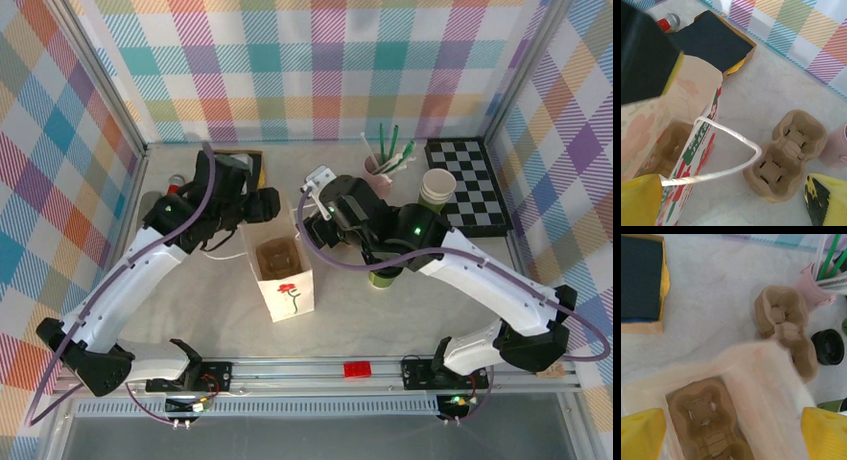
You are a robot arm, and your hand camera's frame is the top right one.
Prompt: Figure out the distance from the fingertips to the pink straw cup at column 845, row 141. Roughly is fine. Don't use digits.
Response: fifteen inches

